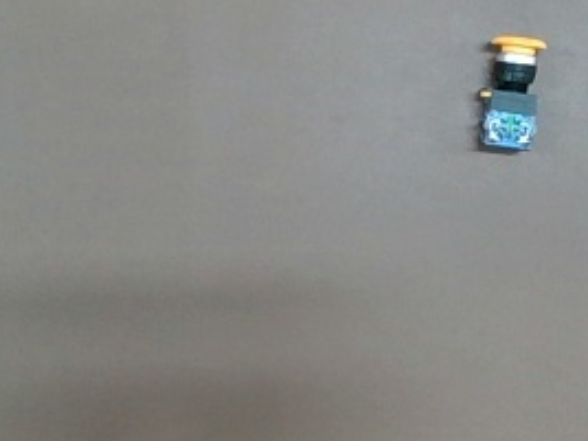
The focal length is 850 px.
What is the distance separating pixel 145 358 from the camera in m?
0.64

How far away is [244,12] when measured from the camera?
2.014 feet

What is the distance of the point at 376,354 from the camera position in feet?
2.04

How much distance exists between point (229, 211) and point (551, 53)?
0.849ft

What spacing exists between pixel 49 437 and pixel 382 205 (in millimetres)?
303

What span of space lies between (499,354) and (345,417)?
0.12 metres

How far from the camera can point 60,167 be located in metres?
0.63

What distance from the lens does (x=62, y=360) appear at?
64.4 cm

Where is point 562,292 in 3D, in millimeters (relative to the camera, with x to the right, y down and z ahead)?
(198, 53, 608)

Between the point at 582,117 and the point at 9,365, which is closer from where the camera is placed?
the point at 582,117

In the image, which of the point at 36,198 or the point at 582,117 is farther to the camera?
the point at 36,198

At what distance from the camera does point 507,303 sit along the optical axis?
61.2 centimetres

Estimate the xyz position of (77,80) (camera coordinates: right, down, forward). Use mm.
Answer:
(-153, -100, 628)

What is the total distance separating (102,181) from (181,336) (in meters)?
0.13

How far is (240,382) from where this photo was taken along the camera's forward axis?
634 millimetres

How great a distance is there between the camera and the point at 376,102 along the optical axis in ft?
2.00

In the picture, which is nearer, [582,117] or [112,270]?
[582,117]

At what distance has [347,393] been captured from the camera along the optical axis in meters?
0.63

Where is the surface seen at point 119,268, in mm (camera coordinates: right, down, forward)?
(-126, 36, 636)

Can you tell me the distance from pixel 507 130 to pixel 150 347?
0.30 metres

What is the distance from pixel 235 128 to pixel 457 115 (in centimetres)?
16.0
